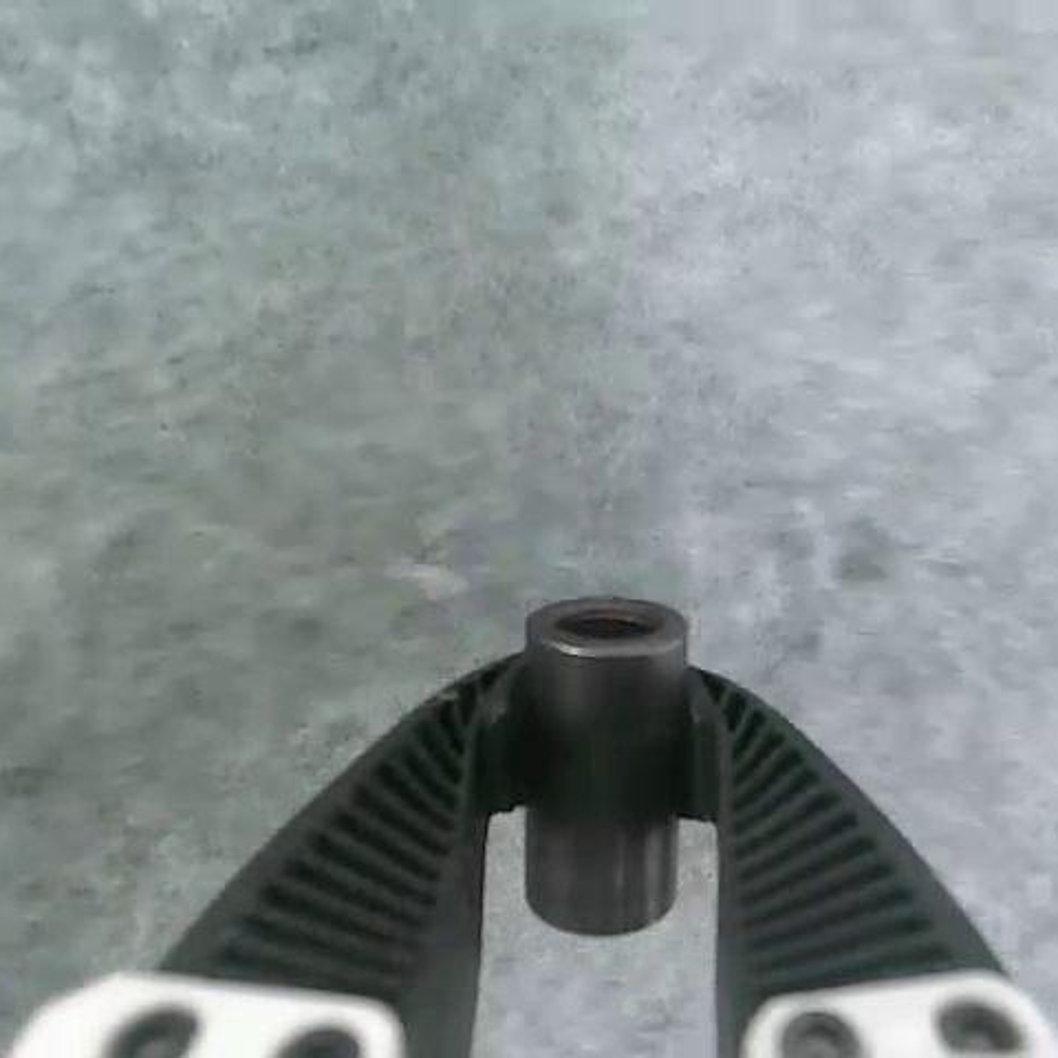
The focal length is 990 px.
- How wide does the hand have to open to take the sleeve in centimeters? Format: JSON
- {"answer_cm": 2.1}
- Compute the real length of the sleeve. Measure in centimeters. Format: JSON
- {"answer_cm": 4.1}
